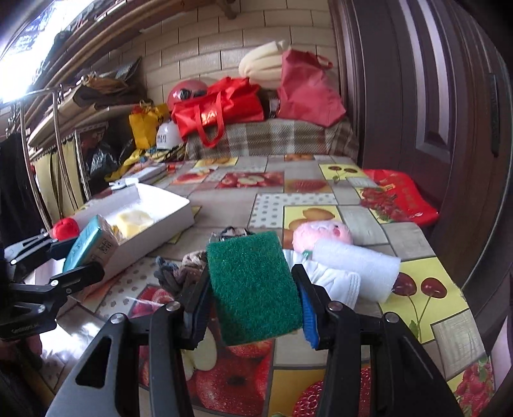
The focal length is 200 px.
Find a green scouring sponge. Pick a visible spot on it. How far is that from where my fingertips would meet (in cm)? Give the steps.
Where the fingertips would meet: pixel (255, 272), depth ≈ 12.9 cm
Green scouring sponge: pixel (253, 285), depth ≈ 9.2 cm
Forward = object depth - fingertip depth = 9.2 - 12.9 = -3.7 cm
Right of the fingertips ≈ -0.1 cm
Down from the fingertips ≈ -0.3 cm
Distance = √(forward² + right² + down²) = √((-3.7)² + (-0.1)² + (-0.3)²) = 3.7 cm
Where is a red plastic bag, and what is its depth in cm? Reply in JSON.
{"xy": [307, 96], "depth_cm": 61.7}
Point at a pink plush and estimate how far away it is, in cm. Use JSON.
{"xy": [308, 232], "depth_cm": 21.5}
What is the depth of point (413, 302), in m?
0.14
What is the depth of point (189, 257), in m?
0.22
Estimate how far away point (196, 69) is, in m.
0.90
